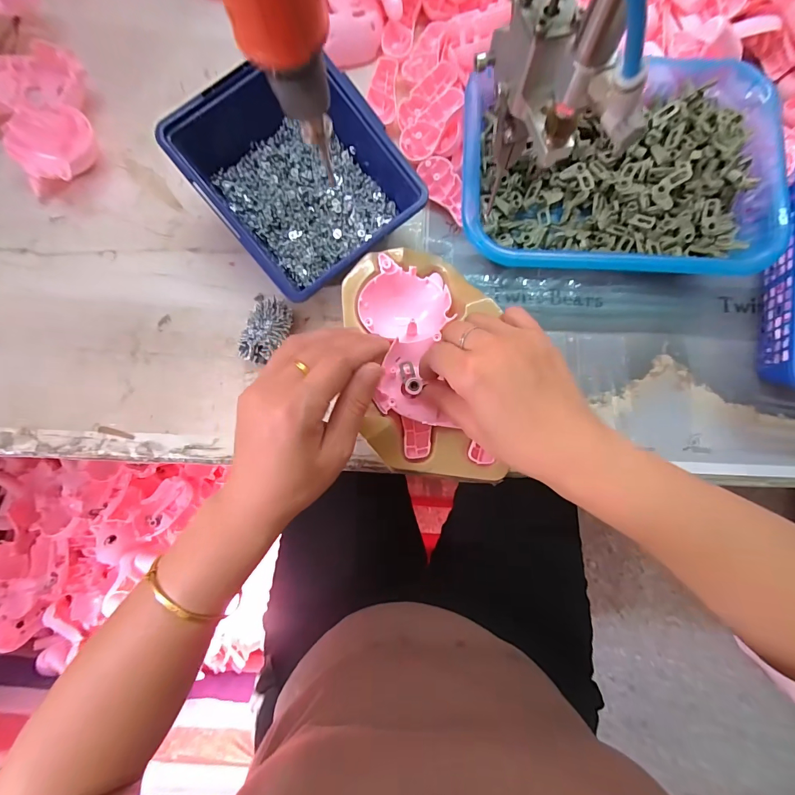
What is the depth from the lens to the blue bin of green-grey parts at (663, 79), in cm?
32.1
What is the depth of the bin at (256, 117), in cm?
31.2
